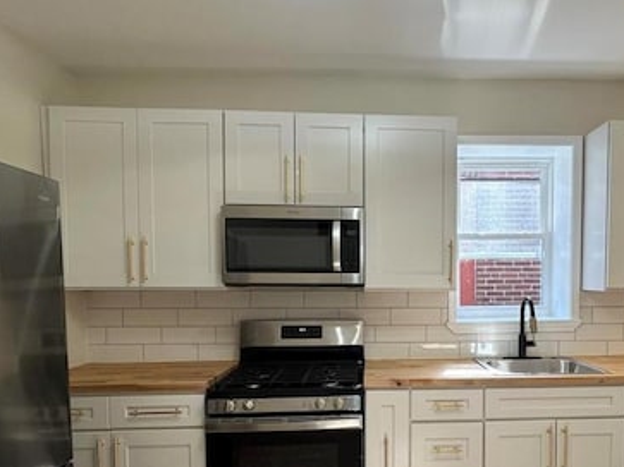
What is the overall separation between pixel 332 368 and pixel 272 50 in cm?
166

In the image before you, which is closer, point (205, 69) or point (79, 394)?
point (79, 394)

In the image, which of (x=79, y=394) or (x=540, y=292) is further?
(x=540, y=292)

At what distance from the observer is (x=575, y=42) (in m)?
2.38

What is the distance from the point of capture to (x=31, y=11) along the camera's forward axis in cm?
248

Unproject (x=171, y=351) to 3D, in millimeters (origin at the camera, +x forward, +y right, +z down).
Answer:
(2987, -793, 699)

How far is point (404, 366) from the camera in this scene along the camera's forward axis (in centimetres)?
262

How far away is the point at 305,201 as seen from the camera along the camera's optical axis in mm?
2670

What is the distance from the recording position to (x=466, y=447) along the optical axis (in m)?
2.24

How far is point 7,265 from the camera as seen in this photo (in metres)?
1.46

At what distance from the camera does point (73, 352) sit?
2.86 metres

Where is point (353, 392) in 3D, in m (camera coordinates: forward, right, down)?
(2.27, 0.20, 0.76)

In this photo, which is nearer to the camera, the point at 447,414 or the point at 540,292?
the point at 447,414

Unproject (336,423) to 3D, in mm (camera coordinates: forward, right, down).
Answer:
(2239, 117, 891)

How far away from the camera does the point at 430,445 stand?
7.42ft

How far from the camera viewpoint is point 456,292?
2.84 meters

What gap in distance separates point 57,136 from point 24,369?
1639 millimetres

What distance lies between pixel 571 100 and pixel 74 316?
310 cm

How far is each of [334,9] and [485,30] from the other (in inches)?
27.5

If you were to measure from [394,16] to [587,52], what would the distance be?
3.48ft

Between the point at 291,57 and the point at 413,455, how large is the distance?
2.13 m
